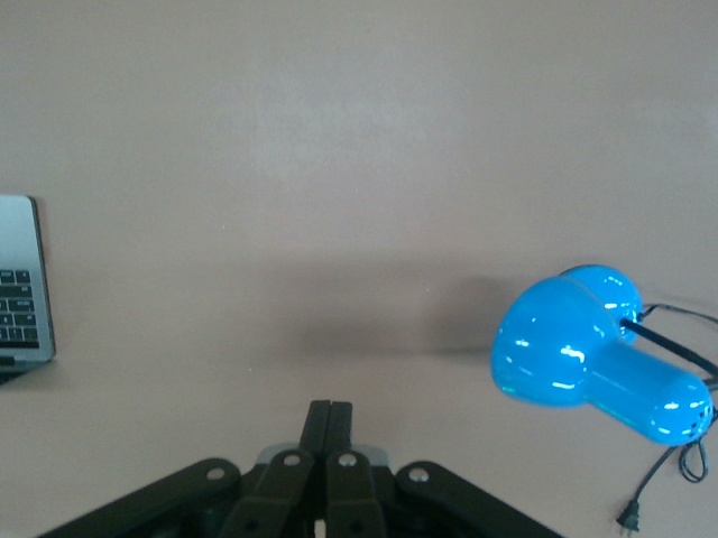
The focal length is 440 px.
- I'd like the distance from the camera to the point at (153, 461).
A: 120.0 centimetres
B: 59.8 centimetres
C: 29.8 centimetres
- B
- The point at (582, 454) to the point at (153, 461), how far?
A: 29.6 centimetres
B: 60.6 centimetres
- B
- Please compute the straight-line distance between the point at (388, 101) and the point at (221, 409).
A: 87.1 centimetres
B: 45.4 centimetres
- B
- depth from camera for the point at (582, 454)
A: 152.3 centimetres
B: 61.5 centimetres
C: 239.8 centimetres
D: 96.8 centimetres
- B
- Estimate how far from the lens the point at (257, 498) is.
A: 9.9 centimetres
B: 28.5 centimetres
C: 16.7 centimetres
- A
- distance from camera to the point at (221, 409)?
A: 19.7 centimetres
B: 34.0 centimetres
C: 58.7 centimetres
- C
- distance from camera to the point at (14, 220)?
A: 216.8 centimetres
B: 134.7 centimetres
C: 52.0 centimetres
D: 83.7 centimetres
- C
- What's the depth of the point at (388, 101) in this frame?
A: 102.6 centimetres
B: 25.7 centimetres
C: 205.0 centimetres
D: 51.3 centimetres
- D
